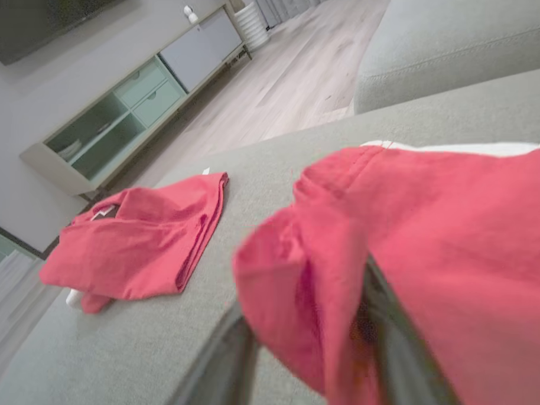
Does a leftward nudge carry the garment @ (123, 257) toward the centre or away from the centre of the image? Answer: Away from the centre.
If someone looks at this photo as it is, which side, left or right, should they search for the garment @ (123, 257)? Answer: Left.
